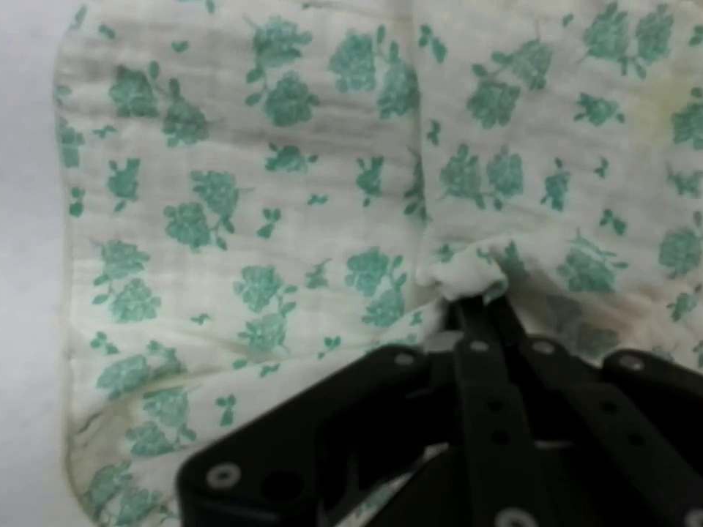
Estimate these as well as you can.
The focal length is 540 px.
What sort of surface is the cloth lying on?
It is lying on a plain, pale surface that looks white or light grey.
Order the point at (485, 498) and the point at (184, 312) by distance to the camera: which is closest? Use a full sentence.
Looking at the point at (485, 498) and the point at (184, 312), the camera sits closer to the point at (485, 498).
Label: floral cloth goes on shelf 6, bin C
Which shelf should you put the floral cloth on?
Shelf 6
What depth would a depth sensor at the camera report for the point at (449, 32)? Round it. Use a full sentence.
The camera depth at the point at (449, 32) is 6 inches.
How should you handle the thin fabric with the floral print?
Pinch it firmly and lift it slowly so that it doesn't slip or snag.
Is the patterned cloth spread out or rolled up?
Mostly spread out, with some wrinkles
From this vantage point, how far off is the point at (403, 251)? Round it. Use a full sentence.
In this image, the depth of the point at (403, 251) is roughly 6 inches.
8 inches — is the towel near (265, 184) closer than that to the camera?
yes
